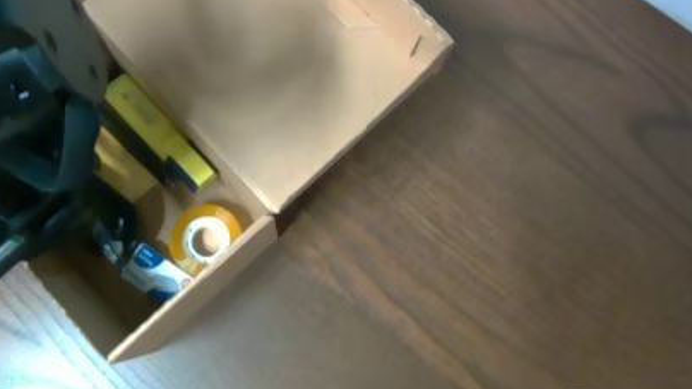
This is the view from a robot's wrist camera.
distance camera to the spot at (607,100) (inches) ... 19.1
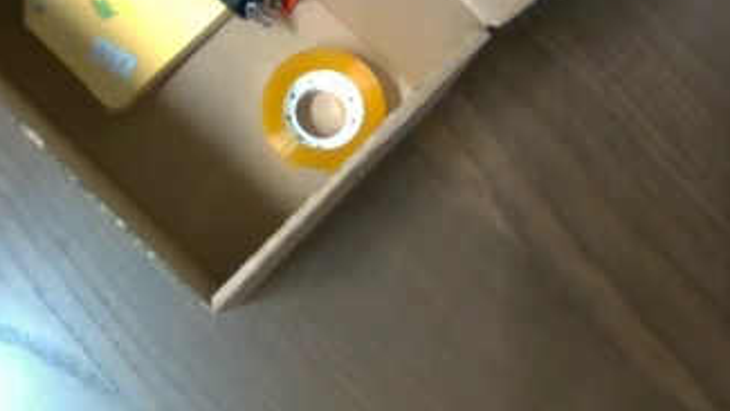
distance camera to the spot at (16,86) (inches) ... 13.0
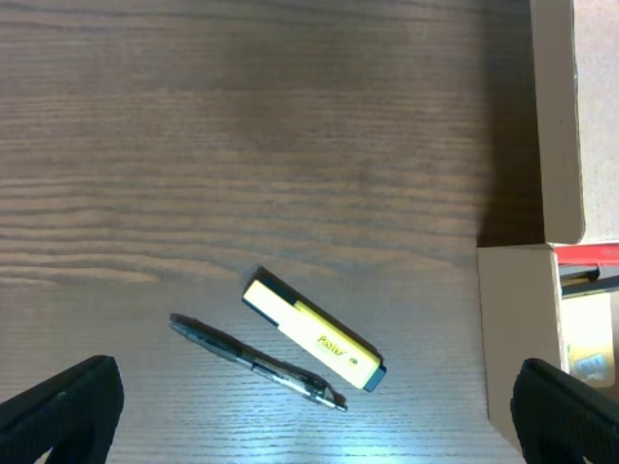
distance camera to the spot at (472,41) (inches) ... 12.7
